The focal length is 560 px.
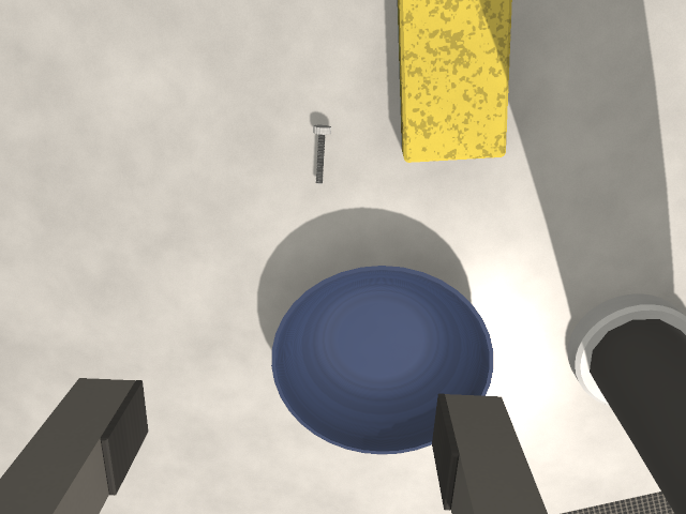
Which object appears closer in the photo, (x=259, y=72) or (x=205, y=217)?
(x=259, y=72)

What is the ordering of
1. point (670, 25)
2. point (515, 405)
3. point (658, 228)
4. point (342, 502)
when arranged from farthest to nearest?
point (342, 502) > point (515, 405) > point (658, 228) > point (670, 25)

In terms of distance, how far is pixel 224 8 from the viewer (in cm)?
35.1

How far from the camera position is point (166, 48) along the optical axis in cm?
36.2

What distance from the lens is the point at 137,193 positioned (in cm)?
40.0

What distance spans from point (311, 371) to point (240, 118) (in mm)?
196

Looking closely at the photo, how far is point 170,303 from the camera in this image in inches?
17.07

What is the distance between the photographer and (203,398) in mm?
467

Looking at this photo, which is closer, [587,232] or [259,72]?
[259,72]

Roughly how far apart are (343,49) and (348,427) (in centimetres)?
27.8

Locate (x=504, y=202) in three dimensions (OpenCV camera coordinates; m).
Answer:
(0.113, -0.038, 0.391)

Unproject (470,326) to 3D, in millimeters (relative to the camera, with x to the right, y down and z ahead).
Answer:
(91, 49, 399)

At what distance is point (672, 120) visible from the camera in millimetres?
364

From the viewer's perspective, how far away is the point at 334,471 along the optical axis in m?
0.49

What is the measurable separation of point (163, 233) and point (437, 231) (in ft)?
0.66

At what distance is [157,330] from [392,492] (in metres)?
0.25

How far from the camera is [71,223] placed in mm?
412
